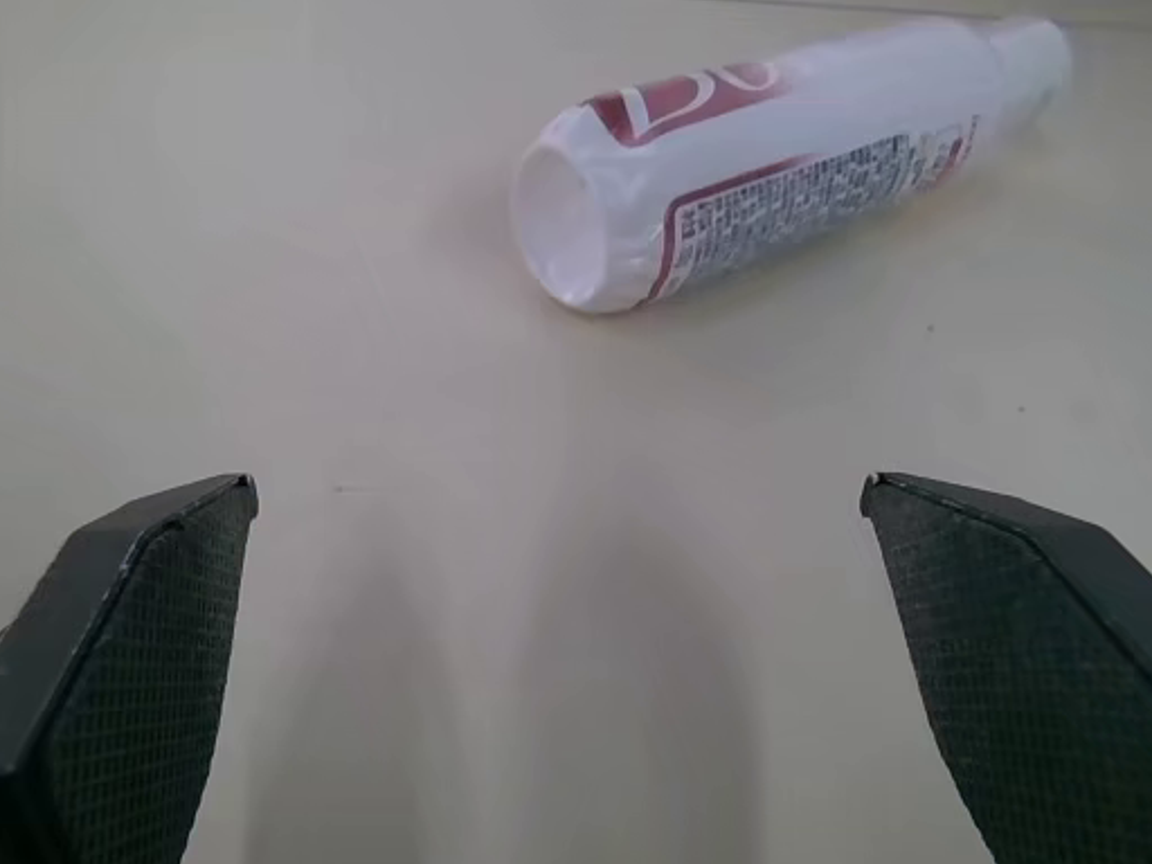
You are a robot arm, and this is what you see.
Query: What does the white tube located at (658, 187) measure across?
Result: Probably around 3.7 cm.
